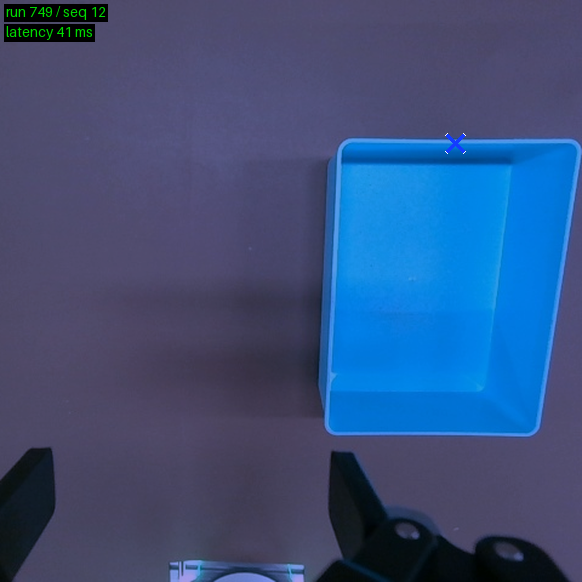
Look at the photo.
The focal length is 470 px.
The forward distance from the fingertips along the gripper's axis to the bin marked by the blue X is 318 mm.
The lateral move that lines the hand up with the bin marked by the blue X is 240 mm right.
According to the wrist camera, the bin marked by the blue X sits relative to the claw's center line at 172 mm up.
